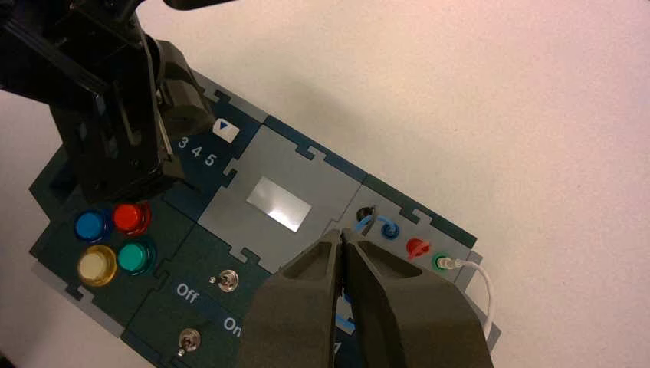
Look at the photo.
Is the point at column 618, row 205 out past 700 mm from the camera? no
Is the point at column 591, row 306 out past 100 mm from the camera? yes
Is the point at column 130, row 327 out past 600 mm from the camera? no
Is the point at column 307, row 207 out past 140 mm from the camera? yes
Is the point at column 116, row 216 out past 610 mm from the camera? no
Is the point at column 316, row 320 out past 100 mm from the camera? no
